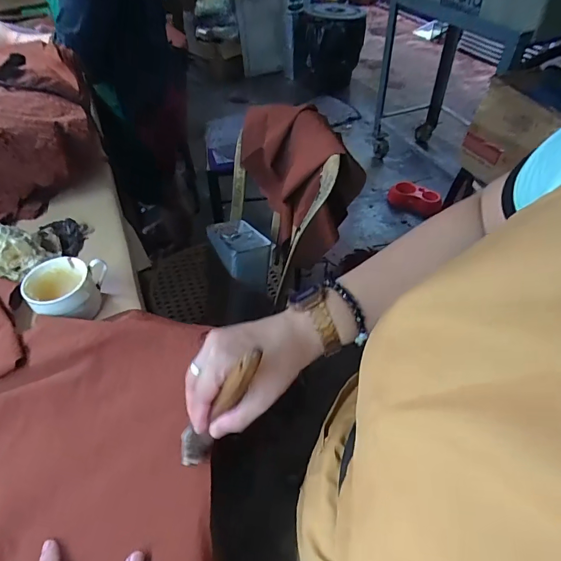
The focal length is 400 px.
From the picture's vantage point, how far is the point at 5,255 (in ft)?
1.826

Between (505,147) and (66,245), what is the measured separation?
1.254 m

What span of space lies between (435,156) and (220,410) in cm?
196.7

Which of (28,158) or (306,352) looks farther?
(28,158)

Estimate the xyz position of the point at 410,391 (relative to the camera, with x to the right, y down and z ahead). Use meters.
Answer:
(0.062, 0.053, 0.192)

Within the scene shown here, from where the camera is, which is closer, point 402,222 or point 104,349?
point 104,349

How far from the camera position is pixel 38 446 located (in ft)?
1.294

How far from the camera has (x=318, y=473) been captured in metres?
0.321

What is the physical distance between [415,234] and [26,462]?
441mm

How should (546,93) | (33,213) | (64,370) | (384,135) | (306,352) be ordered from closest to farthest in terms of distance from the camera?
(306,352), (64,370), (33,213), (546,93), (384,135)

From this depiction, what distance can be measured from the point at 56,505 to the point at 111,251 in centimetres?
38.7

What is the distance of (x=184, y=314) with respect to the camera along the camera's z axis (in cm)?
102.7

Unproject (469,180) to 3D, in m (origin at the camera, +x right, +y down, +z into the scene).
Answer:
(0.643, -0.339, 1.401)

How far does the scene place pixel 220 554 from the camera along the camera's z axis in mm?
826

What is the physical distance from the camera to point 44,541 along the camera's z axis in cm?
33.8

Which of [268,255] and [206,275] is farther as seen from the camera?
[206,275]

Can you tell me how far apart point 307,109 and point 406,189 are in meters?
1.095

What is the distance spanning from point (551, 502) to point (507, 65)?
1.360 m

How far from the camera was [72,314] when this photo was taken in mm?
518

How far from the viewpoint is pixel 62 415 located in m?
0.414

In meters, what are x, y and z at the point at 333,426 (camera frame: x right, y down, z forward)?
(0.046, 0.129, 0.347)

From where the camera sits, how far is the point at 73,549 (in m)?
0.336

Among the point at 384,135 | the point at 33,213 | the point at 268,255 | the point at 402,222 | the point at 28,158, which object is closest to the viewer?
the point at 28,158
